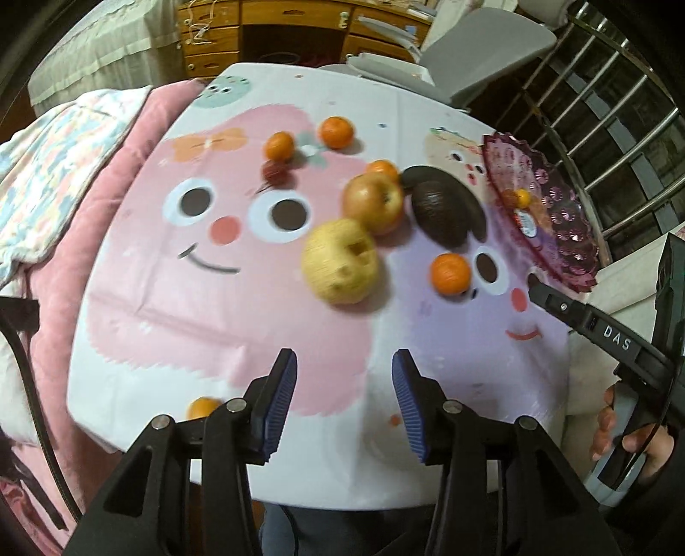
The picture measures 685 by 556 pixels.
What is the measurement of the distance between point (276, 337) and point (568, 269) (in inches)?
16.32

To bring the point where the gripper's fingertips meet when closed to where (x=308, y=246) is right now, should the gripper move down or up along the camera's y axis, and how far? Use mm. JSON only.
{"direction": "up", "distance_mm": 70}

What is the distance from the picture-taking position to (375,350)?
24.1cm

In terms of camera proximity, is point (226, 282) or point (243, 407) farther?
point (226, 282)

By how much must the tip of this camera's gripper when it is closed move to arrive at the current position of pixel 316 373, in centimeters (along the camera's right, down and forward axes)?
(-2.2, 3.9, 9.5)

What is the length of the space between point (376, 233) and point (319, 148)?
0.152 m

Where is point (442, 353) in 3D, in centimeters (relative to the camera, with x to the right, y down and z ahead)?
(10.3, 6.5, 25.1)

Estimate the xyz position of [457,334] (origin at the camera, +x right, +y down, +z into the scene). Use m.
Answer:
(0.124, 0.047, 0.261)

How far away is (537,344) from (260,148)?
1.462 feet

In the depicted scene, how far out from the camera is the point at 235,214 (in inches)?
10.08

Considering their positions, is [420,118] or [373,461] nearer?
[373,461]

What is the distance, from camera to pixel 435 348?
251 mm

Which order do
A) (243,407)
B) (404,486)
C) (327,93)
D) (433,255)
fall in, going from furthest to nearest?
(327,93), (433,255), (404,486), (243,407)

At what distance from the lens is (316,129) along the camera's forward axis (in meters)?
0.315

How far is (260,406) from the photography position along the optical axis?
0.262ft

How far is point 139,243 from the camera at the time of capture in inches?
8.90

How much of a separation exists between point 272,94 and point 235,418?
448 mm

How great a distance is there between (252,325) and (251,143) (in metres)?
0.234

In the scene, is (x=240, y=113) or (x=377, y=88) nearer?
(x=240, y=113)

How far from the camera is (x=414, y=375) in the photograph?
0.098 metres

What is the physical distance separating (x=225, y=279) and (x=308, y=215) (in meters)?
0.109

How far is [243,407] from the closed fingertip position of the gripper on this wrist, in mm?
63

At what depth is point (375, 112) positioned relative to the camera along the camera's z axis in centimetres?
35.2

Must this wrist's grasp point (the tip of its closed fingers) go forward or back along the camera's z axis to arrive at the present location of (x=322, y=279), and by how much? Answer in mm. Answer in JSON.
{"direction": "forward", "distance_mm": 71}

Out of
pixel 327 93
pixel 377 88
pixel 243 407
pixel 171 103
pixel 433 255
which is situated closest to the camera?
pixel 243 407

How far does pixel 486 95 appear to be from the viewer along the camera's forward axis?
63.7 centimetres

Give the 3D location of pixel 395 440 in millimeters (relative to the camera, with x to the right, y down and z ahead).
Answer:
(52, 142, 218)
